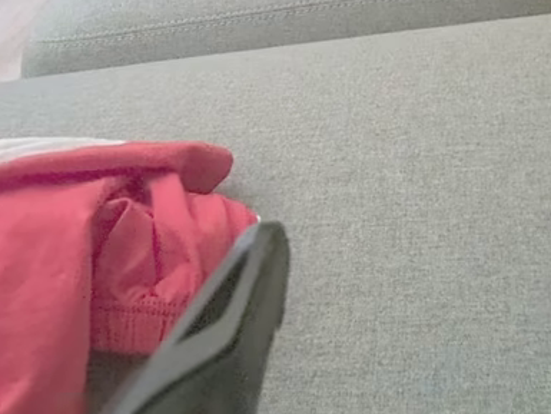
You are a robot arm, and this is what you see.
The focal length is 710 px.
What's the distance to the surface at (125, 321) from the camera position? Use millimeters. 247
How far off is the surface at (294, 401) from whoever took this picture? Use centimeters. 23.9
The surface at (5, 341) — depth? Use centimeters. 22.1
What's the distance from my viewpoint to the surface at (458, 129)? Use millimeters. 329
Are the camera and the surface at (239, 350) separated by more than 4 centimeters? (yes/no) yes
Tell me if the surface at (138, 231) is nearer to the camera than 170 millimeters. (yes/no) no
